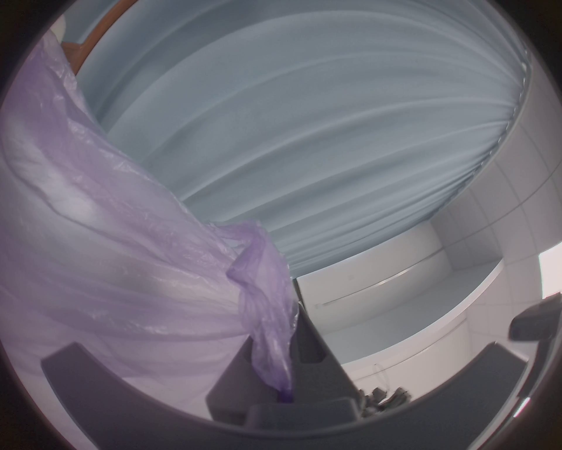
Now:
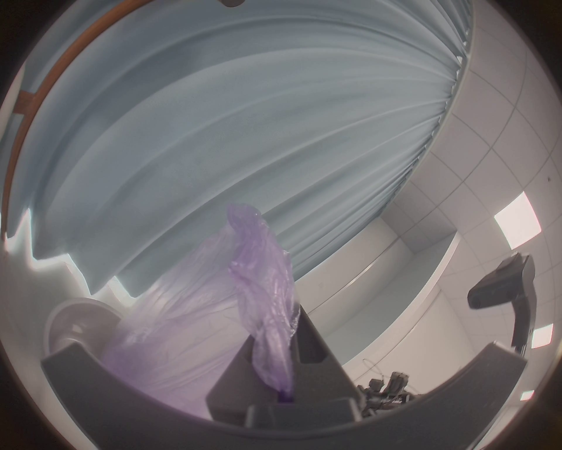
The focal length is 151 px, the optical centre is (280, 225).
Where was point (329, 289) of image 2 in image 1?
[358, 283]
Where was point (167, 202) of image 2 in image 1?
[217, 152]
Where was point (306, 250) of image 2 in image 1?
[346, 236]
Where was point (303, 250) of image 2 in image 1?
[344, 236]
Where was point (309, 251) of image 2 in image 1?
[349, 238]
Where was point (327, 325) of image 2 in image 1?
[345, 319]
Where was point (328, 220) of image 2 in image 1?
[376, 209]
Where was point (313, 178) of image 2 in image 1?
[372, 155]
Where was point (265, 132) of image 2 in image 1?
[330, 92]
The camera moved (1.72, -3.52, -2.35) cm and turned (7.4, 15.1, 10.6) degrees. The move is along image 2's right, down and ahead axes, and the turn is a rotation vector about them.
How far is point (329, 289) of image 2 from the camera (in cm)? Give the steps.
Match in image 1: (358, 283)
Lens distortion: too large to triangulate
Estimated depth ≈ 241.8 cm
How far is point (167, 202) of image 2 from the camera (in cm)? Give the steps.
Match in image 1: (217, 152)
Lens distortion: too large to triangulate
Estimated depth ≈ 27.3 cm
